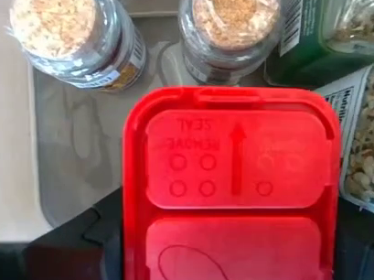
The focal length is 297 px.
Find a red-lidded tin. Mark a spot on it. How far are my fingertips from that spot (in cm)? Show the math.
Where the fingertips would meet: pixel (219, 183), depth ≈ 10.9 cm
Red-lidded tin: pixel (230, 180), depth ≈ 6.5 cm
Forward = object depth - fingertip depth = 6.5 - 10.9 = -4.4 cm
Right of the fingertips ≈ -0.2 cm
Down from the fingertips ≈ -0.8 cm
Total distance = sqrt(forward^2 + right^2 + down^2) = sqrt((-4.4)^2 + (-0.2)^2 + (-0.8)^2) = 4.5 cm
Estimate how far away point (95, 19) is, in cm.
9.9
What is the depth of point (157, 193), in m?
0.065
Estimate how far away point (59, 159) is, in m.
0.165
